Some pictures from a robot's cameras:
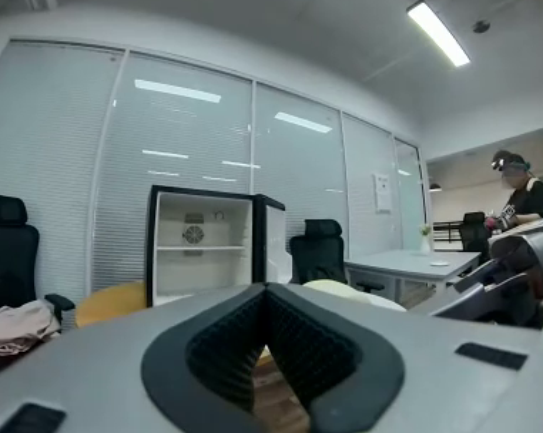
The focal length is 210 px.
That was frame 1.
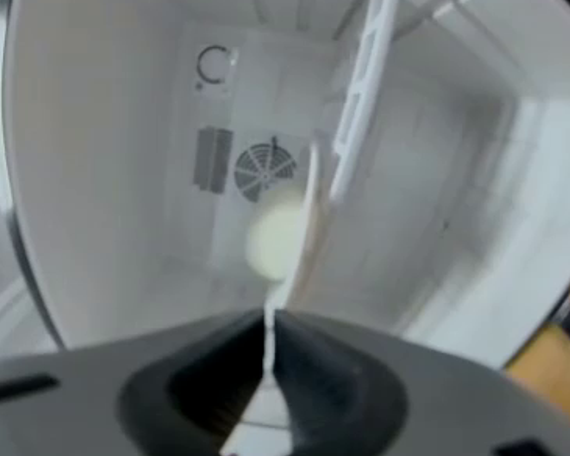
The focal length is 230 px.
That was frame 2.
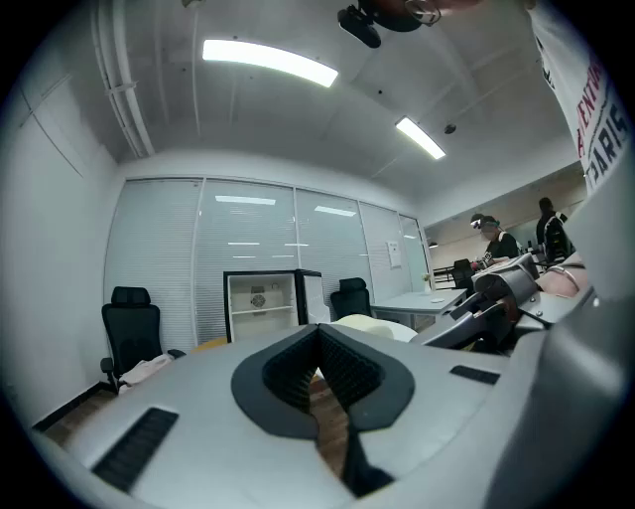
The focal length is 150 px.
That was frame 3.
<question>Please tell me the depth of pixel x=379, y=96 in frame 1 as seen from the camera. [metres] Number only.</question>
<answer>2.6</answer>
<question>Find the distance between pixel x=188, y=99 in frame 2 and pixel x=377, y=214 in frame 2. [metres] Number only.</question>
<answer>0.3</answer>
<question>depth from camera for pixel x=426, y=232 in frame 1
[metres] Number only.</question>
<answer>1.8</answer>
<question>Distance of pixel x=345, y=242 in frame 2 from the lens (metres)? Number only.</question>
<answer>0.3</answer>
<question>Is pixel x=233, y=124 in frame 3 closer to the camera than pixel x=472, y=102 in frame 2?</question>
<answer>nope</answer>
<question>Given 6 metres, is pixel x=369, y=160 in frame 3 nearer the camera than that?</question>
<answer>yep</answer>
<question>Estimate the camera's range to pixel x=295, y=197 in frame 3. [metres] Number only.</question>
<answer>1.8</answer>
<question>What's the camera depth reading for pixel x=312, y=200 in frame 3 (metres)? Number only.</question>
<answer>1.9</answer>
